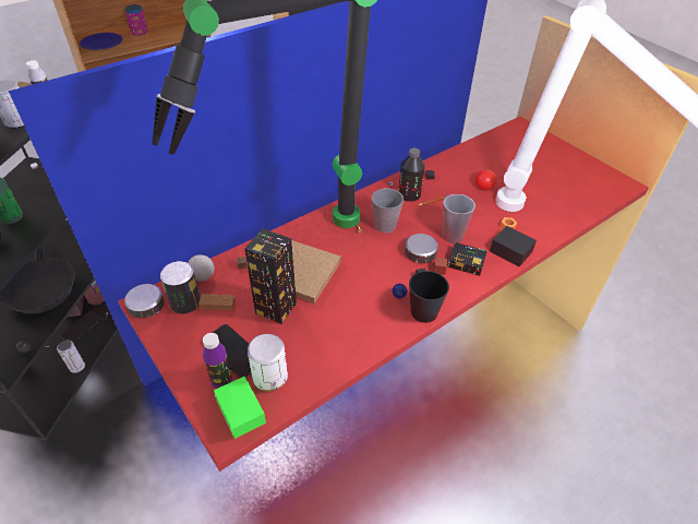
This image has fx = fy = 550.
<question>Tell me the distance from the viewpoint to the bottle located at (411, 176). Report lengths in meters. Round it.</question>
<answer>1.6 m</answer>
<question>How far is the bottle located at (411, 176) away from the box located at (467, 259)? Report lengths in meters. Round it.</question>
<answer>0.3 m</answer>
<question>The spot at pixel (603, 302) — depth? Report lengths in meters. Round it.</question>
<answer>2.3 m</answer>
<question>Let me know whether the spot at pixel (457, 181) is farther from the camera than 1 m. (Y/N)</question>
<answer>Y</answer>
